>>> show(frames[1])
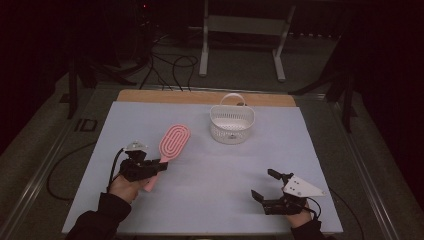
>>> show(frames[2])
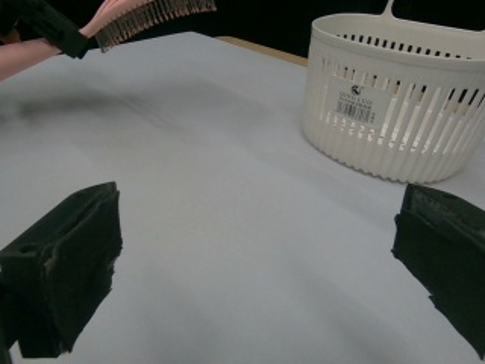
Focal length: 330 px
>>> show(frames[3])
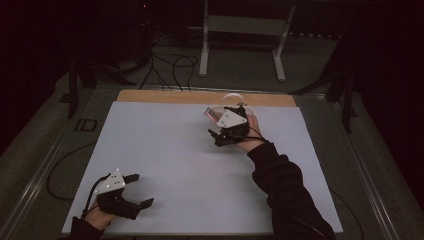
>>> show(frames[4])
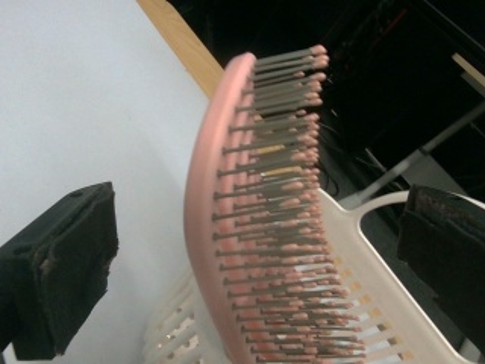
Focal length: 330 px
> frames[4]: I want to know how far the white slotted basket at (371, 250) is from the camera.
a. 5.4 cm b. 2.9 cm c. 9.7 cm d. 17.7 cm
d. 17.7 cm
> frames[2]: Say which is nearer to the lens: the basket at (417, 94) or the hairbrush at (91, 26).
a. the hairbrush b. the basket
b. the basket
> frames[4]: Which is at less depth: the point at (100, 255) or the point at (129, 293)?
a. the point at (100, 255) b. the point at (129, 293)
a. the point at (100, 255)
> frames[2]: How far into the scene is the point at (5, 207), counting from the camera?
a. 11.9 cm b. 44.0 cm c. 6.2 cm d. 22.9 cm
d. 22.9 cm
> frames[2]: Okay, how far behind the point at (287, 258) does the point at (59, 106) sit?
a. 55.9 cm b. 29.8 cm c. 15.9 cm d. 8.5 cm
c. 15.9 cm
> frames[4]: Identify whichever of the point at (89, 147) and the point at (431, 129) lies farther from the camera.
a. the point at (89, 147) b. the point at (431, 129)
b. the point at (431, 129)
